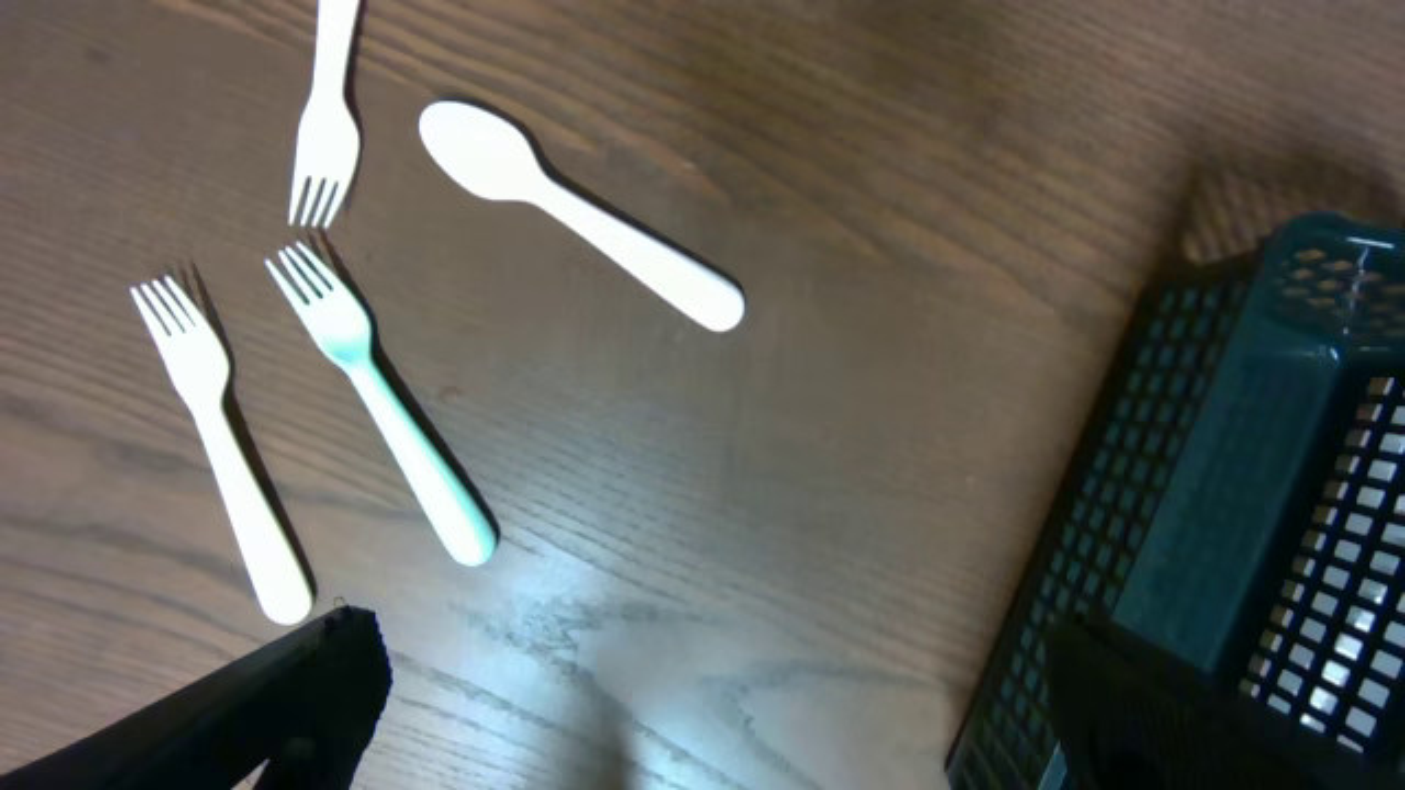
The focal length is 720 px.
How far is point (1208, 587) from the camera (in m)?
0.331
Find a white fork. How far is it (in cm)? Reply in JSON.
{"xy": [334, 317], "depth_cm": 31.5}
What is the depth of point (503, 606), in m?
0.331
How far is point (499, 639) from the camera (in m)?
0.333
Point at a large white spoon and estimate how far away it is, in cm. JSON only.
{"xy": [479, 150], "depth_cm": 31.1}
